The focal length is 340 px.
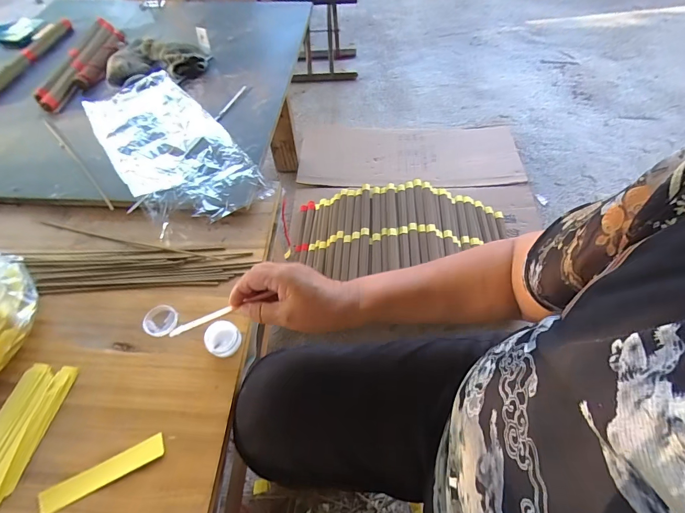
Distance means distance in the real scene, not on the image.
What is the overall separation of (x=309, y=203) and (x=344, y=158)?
23.0cm

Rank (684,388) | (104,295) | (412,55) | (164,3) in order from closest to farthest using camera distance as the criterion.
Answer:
(684,388)
(104,295)
(164,3)
(412,55)

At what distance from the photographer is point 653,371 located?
0.454 ft

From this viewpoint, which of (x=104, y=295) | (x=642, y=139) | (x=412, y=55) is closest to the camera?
(x=104, y=295)

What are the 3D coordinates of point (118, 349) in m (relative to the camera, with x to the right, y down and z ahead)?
(-0.263, 0.109, 0.402)

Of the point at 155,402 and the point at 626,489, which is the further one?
the point at 155,402

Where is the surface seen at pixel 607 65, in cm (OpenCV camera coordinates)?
(111.9, -80.5, 144.6)

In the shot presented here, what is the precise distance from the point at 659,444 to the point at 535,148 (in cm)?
127.3

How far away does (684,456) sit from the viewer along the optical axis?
0.376 feet

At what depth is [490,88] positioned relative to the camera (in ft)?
4.519

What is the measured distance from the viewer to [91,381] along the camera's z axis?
38.2 centimetres

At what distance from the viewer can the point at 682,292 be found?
0.148 metres

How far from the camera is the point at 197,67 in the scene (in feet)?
2.270

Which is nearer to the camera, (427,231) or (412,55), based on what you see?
(427,231)

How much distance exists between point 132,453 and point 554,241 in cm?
43.0

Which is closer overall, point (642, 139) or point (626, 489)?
point (626, 489)

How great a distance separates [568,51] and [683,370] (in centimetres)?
190.9

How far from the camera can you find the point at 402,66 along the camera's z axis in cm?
151.9

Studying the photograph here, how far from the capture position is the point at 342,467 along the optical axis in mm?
339

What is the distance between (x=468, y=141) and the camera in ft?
3.905

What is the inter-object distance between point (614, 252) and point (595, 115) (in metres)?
1.408

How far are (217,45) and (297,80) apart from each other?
751 mm

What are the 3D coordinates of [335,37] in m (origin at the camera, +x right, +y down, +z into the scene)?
(-0.031, -0.973, 1.525)
